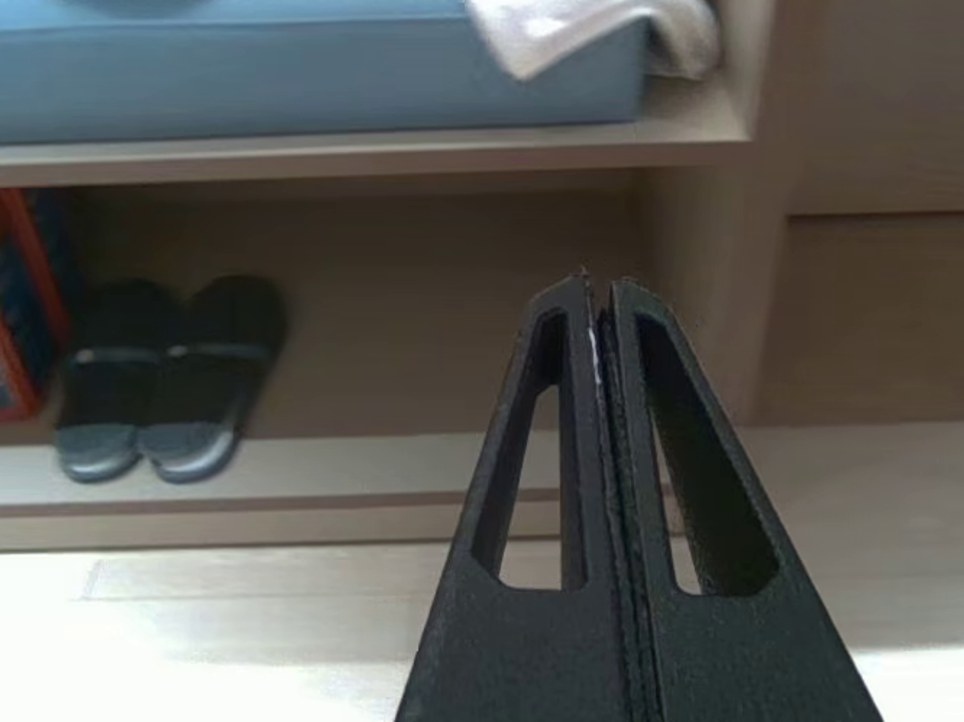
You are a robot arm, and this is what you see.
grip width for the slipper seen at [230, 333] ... 10.4 centimeters.
